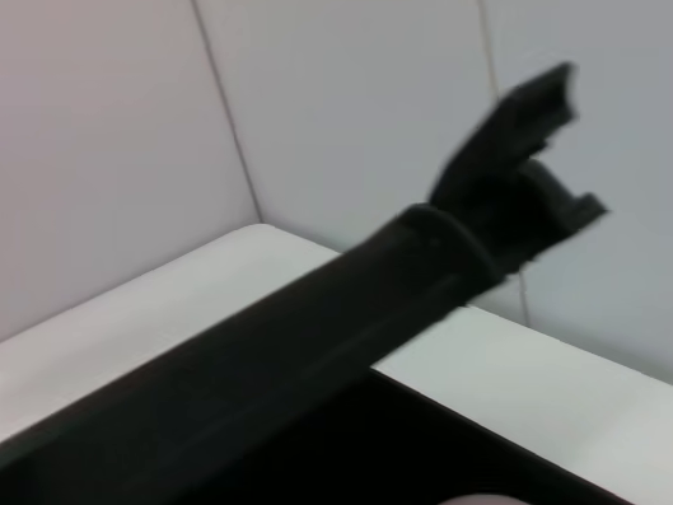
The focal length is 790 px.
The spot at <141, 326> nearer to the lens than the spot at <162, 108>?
Yes.
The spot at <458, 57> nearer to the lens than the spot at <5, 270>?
Yes.
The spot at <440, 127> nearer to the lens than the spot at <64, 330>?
Yes.
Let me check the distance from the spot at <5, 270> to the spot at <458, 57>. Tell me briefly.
About 0.530 metres apart.
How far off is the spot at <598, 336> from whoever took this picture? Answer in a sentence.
It's 0.553 metres away.
